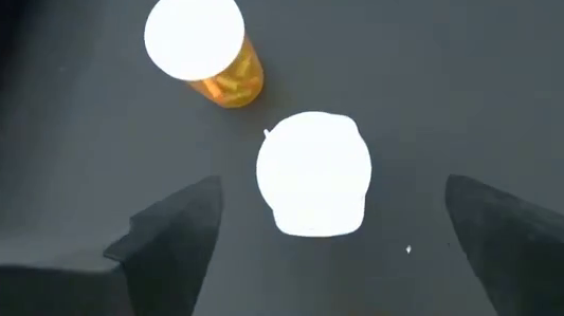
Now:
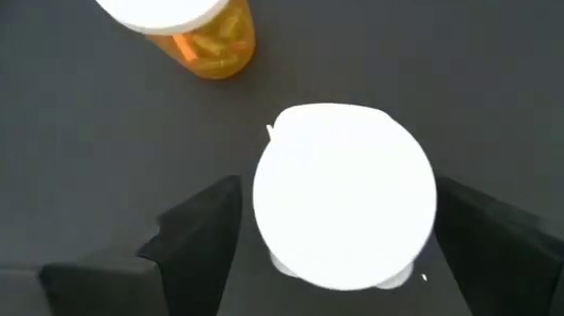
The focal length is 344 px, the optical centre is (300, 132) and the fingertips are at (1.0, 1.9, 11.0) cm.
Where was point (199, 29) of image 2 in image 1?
[221, 72]
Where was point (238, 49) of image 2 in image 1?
[251, 84]
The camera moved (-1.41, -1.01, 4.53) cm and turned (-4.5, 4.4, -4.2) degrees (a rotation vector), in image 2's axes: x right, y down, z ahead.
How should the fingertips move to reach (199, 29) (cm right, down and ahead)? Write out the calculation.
Same point in image 1: (221, 72)
Lens distortion: small
With the camera's turn undone = (221, 72) rotated by (4.5, -4.4, 4.2) degrees = (197, 35)
Shift in y = 35 − 29 = 6 px, too small to triangulate
Depth ≈ 11.1 cm
Right of the camera = (x − centre x) × depth ÷ focal length = (199 − 300) × 11.1 ÷ 344 = -3.3 cm
Down from the camera = (y − centre y) × depth ÷ focal length = (29 − 132) × 11.1 ÷ 344 = -3.3 cm
From the fingertips = (right, down, depth) − fingertips = (-3.3, -3.3, 11.1) − (1.0, 1.9, 11.0) = (-4.3, -5.2, 0.1) cm
Between the fingers? no
